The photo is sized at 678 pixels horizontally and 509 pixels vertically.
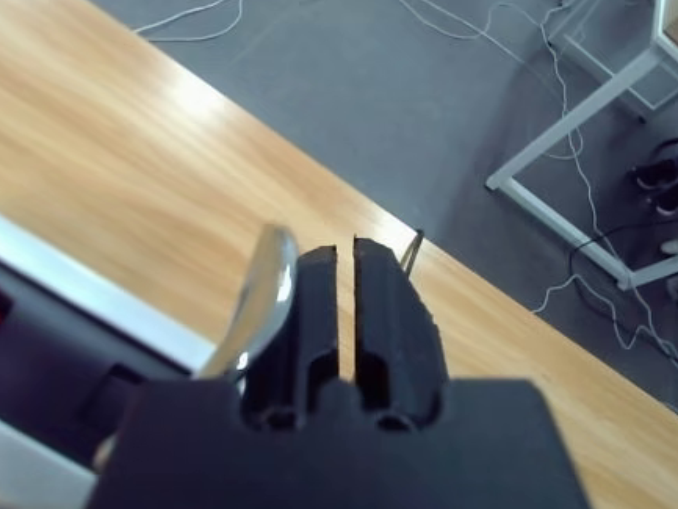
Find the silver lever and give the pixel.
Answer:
(262, 290)

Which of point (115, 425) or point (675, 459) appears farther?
point (675, 459)

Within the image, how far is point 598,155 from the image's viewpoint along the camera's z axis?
2308 millimetres

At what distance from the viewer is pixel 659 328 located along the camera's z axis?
6.312 feet

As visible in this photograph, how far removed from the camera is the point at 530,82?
2.34m

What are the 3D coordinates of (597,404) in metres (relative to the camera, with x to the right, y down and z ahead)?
(0.325, 0.189, 0.579)

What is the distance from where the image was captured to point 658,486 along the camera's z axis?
0.57 m

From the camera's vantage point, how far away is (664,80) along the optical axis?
2750mm

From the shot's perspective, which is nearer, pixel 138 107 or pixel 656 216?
pixel 138 107

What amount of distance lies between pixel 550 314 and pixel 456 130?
0.81 metres

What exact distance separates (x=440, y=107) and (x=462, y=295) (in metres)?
1.56

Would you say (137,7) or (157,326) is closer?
(157,326)

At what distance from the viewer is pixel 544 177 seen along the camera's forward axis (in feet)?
6.68

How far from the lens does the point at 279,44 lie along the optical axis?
172.2cm

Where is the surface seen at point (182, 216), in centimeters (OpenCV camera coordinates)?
(-15.5, -3.7, 46.1)

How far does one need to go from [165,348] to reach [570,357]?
0.55 m

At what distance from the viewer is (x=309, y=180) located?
1.786 ft

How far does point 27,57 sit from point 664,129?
10.437 ft
